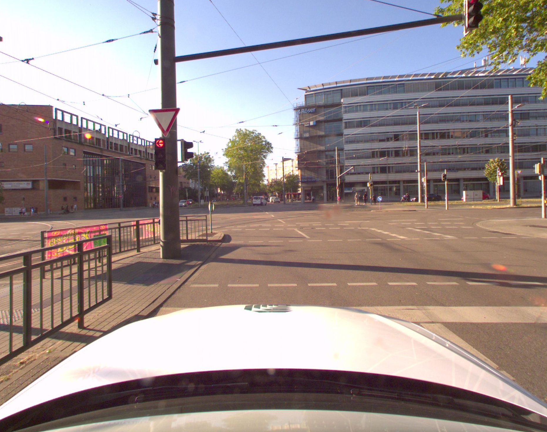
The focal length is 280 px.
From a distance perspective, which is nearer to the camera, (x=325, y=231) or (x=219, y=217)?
(x=325, y=231)

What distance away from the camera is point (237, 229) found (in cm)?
1421

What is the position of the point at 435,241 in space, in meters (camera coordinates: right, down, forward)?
(5.38, 0.81, 9.73)

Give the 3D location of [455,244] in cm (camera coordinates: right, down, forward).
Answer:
(558, 84, 903)

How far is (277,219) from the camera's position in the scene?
2015 centimetres

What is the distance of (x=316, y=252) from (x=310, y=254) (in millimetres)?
388

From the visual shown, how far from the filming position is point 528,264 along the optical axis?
6.59m

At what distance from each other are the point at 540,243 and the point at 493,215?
11.9 m

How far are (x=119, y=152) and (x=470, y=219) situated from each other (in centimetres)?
7588

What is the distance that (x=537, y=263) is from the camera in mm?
6604

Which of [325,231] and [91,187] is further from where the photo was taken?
[91,187]

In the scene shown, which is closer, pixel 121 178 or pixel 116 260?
pixel 116 260

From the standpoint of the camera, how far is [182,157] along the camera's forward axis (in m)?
7.39

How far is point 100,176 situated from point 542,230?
7162 cm

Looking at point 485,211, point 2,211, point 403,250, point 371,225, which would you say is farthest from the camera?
point 2,211

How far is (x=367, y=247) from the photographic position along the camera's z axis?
861cm

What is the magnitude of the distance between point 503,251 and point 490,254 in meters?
0.68

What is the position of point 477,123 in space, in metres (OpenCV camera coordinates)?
(40.88, -18.52, 57.38)

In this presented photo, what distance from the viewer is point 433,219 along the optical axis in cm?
1765

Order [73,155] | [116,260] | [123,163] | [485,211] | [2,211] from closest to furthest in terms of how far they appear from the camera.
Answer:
[116,260] < [485,211] < [2,211] < [73,155] < [123,163]

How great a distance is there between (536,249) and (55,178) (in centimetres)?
6624

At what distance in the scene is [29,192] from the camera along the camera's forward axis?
50.8 metres

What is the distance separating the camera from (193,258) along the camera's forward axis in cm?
740
